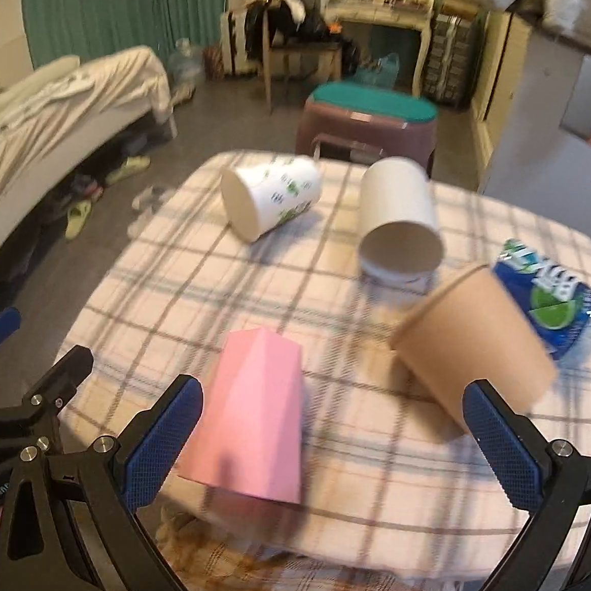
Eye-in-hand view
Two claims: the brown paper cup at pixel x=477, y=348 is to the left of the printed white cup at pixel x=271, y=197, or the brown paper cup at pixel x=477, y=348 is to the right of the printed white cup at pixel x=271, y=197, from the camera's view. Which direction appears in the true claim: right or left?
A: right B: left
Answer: A: right
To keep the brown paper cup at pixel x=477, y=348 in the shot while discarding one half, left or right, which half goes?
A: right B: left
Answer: B: left
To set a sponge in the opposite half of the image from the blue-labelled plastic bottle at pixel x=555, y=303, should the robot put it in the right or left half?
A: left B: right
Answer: A: left
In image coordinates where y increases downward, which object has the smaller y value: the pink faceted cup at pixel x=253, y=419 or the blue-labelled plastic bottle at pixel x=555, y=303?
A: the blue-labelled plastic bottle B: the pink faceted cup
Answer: A: the blue-labelled plastic bottle
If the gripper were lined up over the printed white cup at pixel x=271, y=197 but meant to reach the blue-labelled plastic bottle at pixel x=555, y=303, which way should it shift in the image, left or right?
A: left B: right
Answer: B: right
